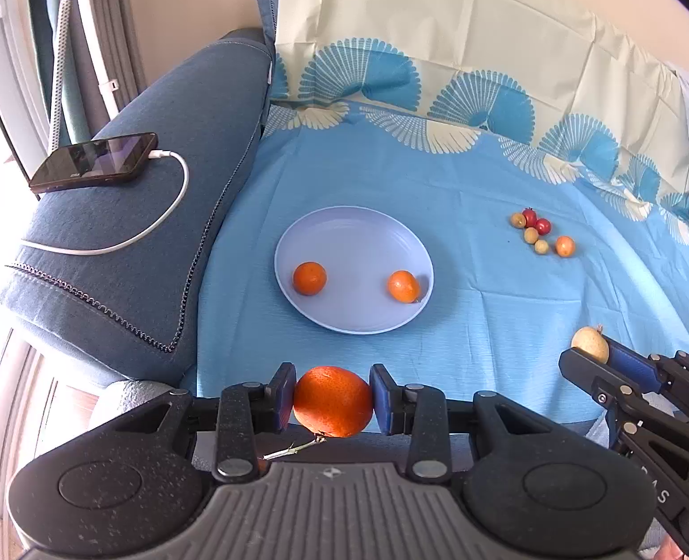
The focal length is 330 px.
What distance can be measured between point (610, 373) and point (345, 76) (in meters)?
0.689

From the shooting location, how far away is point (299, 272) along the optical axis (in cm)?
38.2

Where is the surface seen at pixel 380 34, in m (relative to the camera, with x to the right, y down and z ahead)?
(0.076, -0.504, 0.541)

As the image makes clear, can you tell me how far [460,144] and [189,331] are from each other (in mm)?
631

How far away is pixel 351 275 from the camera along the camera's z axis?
41.9 centimetres

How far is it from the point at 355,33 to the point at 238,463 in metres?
0.729

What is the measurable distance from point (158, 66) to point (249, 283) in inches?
34.69

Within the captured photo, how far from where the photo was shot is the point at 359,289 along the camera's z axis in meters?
0.409

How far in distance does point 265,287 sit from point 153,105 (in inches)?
11.89

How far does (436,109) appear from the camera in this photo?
0.656 m

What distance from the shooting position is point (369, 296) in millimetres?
406

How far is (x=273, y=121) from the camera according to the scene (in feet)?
2.049

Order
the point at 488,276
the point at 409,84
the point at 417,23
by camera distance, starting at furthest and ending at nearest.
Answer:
the point at 409,84, the point at 417,23, the point at 488,276

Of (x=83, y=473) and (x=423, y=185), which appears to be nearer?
(x=83, y=473)

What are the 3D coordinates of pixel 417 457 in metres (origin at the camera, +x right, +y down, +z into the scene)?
(0.016, 0.039, 0.064)

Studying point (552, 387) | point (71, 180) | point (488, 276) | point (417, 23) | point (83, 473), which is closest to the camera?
point (83, 473)

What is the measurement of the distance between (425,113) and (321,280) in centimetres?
51.2

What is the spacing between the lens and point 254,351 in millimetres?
345

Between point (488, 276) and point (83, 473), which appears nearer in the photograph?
point (83, 473)

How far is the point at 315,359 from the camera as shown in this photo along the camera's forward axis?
1.162 ft

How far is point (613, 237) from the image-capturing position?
1.765ft

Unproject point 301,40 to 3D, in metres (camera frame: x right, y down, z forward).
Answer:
(-0.083, -0.489, 0.542)

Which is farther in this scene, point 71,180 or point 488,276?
point 488,276
